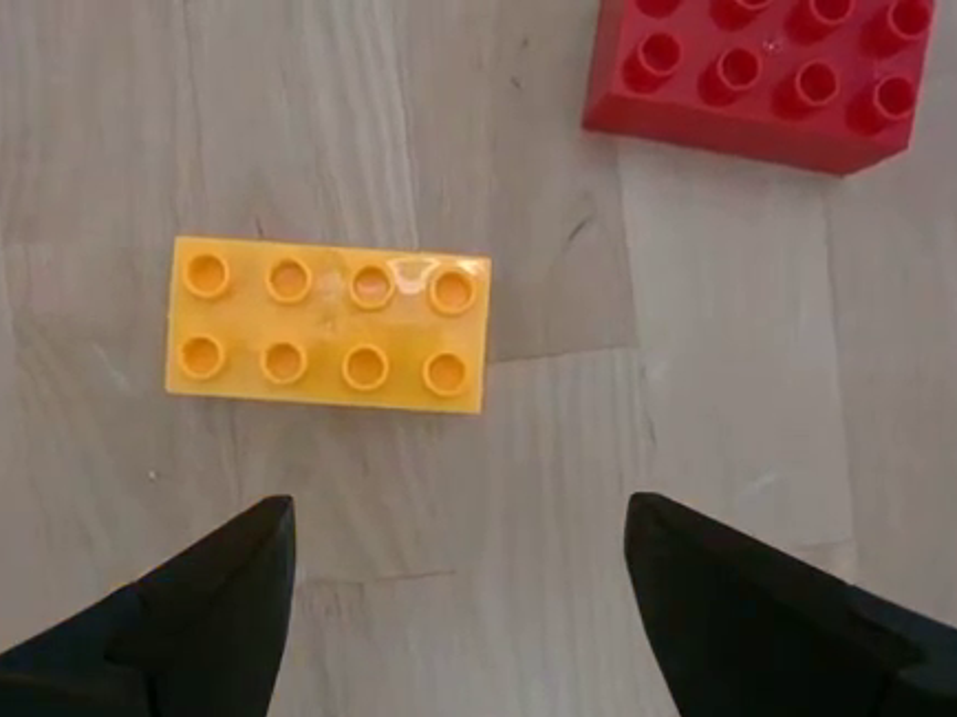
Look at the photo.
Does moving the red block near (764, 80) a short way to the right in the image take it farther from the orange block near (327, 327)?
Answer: yes
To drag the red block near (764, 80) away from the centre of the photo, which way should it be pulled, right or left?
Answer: right
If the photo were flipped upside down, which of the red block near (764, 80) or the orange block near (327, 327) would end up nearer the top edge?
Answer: the orange block
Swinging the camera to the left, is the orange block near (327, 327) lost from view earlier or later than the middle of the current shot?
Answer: later
